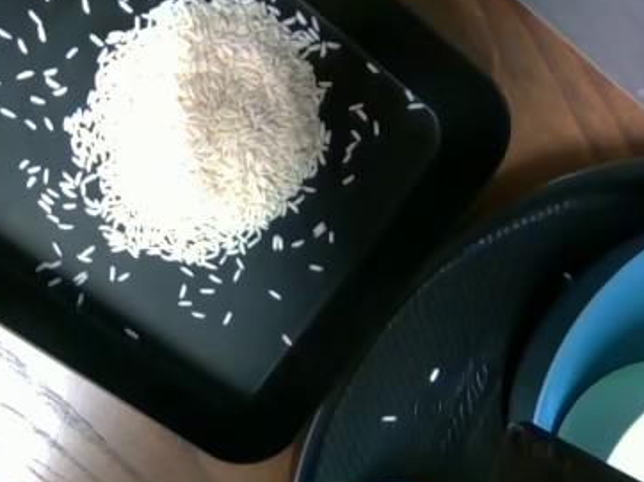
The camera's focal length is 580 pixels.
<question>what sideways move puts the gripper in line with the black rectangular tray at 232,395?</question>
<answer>left by 0.3 cm</answer>
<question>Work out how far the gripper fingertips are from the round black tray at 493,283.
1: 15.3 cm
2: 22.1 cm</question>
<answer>2: 22.1 cm</answer>
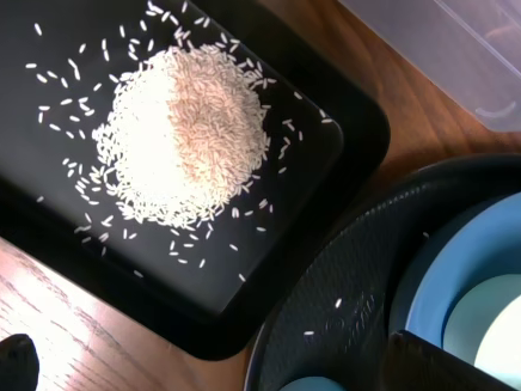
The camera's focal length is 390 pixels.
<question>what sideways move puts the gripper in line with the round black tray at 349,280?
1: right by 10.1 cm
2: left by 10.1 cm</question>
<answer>1: right by 10.1 cm</answer>
